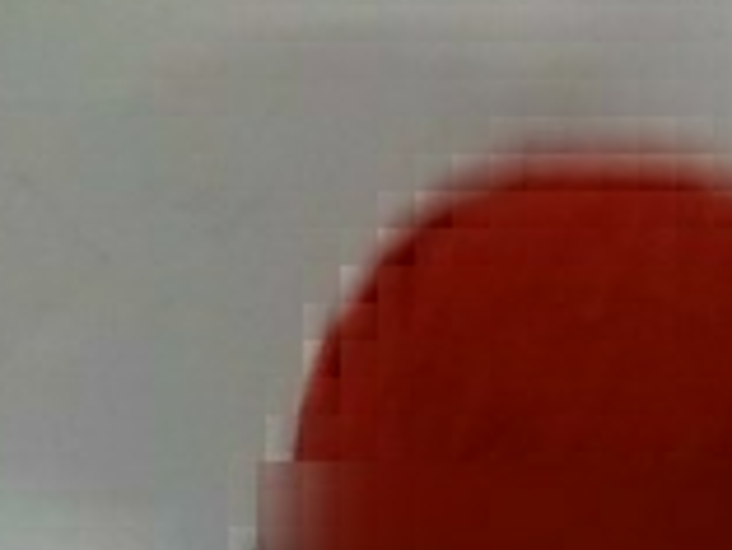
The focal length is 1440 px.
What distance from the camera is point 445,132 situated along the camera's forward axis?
0.198 metres

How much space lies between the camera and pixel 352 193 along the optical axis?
0.197 meters

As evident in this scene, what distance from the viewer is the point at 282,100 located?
19.5 cm

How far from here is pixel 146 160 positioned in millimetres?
194

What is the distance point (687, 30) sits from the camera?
200 millimetres

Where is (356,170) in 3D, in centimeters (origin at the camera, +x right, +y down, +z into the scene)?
(-0.1, -1.4, 19.6)

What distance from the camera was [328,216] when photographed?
19.6 cm

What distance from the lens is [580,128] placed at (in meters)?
0.199

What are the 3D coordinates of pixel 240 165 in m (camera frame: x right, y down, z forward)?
(-0.017, -0.015, 0.195)

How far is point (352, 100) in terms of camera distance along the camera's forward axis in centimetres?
19.6

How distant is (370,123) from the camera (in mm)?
196

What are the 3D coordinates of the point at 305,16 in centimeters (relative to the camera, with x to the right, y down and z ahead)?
(-0.8, -3.5, 19.7)
